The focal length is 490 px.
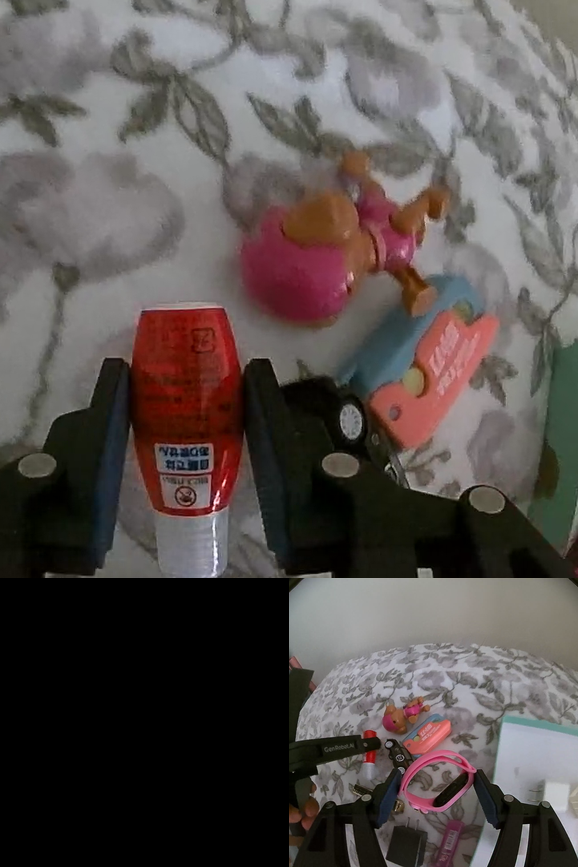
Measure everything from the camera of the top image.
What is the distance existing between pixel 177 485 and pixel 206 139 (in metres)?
0.118

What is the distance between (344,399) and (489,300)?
114mm

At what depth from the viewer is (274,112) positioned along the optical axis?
186 millimetres

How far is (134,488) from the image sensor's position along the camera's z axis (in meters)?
0.135

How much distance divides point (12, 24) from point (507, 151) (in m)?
0.240

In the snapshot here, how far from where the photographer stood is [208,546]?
113mm

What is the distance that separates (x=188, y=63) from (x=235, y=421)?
132 millimetres

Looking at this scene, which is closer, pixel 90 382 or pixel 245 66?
pixel 90 382

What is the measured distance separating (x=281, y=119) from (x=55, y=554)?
168 mm

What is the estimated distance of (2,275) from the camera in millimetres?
130

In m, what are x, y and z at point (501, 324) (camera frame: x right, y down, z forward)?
(0.102, 0.018, 0.218)

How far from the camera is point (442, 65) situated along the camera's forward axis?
22.2 centimetres

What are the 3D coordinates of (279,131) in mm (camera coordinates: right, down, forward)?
(-2, -61, 185)

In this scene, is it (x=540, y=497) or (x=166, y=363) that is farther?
(x=540, y=497)

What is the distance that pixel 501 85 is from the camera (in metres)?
0.270

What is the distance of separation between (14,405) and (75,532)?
0.073 meters

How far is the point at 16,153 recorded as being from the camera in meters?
0.138

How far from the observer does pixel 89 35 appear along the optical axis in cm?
14.8

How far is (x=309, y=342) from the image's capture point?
0.562 feet

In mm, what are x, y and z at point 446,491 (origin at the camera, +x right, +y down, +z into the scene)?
(68, 83, 186)

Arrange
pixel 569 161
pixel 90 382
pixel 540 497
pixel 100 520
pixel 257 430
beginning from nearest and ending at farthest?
pixel 100 520 → pixel 257 430 → pixel 90 382 → pixel 540 497 → pixel 569 161

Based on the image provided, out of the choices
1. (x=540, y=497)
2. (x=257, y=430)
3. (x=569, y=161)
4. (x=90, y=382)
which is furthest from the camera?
(x=569, y=161)

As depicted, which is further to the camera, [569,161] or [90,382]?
[569,161]
